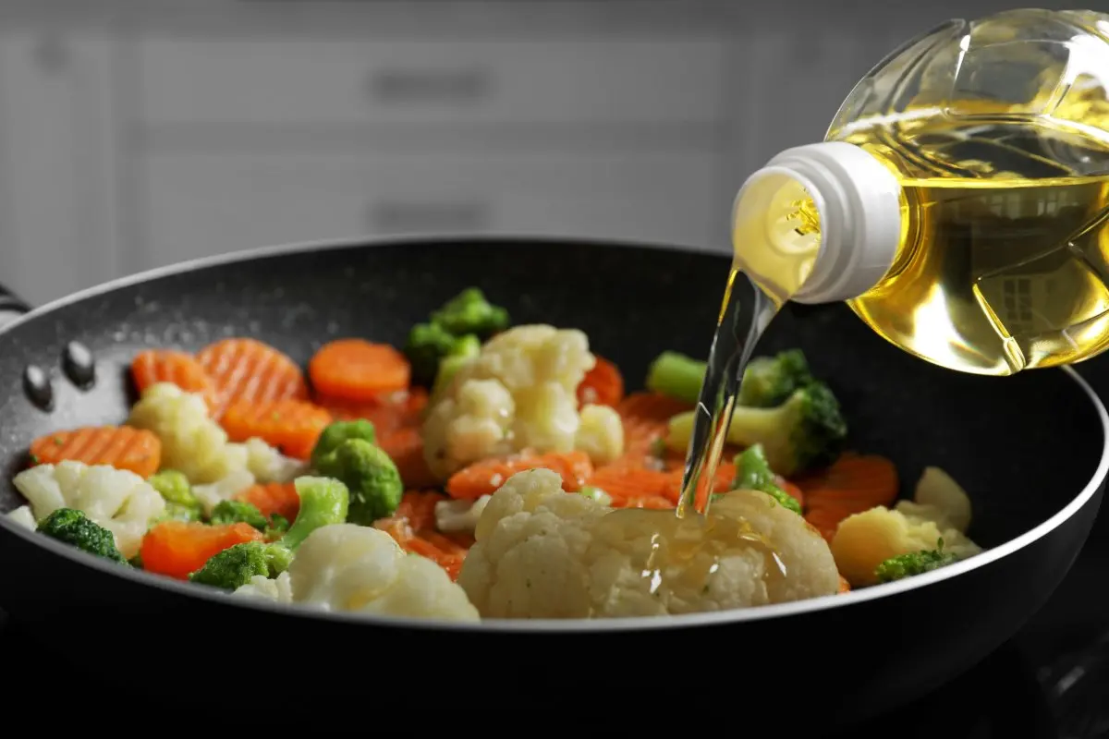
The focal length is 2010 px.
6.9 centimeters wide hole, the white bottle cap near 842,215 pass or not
yes
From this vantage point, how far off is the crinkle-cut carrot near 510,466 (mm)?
536 millimeters
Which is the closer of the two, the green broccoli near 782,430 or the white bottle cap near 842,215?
the white bottle cap
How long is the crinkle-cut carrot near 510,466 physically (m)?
0.039 meters
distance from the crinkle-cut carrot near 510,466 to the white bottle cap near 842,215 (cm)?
14.8 centimeters
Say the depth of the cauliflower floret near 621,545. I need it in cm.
42.7 centimeters
